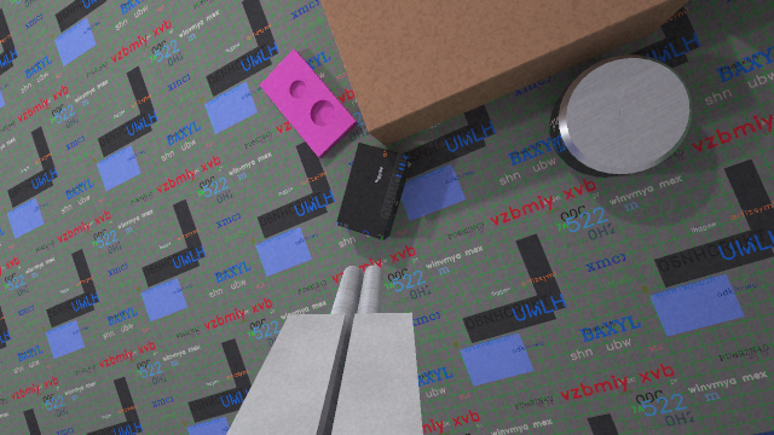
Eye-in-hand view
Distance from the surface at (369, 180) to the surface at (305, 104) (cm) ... 10.3
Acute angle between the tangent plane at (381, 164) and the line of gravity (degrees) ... 90
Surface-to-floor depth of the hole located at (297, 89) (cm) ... 0.4
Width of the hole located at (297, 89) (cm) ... 1.8
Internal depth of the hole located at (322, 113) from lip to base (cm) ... 0.5
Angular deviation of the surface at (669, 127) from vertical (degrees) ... 90
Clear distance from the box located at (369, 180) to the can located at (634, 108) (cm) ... 11.6
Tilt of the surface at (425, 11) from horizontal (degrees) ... 0
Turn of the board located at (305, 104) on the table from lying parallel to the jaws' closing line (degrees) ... 51
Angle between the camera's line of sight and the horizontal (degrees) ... 77
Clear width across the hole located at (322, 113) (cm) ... 2.5
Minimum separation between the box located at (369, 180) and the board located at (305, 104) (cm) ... 2.2
